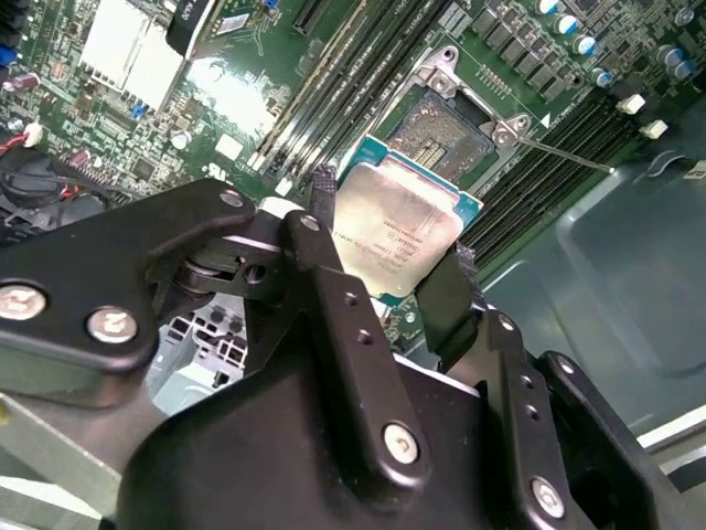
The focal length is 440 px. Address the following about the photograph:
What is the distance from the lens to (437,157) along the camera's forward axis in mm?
253

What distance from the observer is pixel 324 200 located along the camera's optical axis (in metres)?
0.130

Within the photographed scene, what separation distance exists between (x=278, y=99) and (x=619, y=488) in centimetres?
22.6

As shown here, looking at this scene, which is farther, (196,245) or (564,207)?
(564,207)

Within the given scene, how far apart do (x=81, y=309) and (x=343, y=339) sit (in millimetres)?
40

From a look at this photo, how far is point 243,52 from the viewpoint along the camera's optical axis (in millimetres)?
228

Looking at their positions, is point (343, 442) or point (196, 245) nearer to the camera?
point (343, 442)

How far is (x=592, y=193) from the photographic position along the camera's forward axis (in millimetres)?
261

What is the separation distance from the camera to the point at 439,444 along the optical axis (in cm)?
7.5

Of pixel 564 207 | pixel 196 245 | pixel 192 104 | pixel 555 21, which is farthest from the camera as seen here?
pixel 564 207

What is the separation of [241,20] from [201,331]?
225mm

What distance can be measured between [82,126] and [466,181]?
229 mm

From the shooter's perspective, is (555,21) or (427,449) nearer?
(427,449)

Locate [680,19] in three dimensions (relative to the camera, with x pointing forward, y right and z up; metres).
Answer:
(0.210, 0.159, 0.118)

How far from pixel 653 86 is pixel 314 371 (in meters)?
0.249

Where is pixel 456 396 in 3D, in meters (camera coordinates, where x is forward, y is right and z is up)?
(0.089, 0.021, -0.027)

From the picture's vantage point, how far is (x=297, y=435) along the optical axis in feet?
0.208

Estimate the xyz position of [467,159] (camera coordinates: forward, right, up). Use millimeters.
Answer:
(252, 67, 60)

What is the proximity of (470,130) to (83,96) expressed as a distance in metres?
0.218

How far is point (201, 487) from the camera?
0.051 meters

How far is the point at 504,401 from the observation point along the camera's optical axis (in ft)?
0.278

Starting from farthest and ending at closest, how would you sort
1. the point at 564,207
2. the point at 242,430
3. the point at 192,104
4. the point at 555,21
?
1. the point at 564,207
2. the point at 192,104
3. the point at 555,21
4. the point at 242,430

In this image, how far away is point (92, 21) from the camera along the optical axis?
223 millimetres
